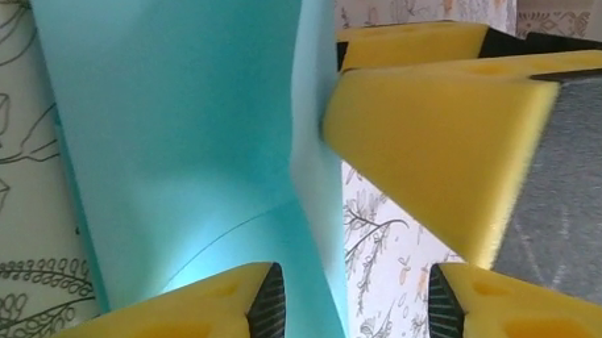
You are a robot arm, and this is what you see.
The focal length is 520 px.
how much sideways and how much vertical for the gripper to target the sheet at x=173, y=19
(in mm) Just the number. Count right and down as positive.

-35, -42

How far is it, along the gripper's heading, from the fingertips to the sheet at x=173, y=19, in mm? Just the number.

26

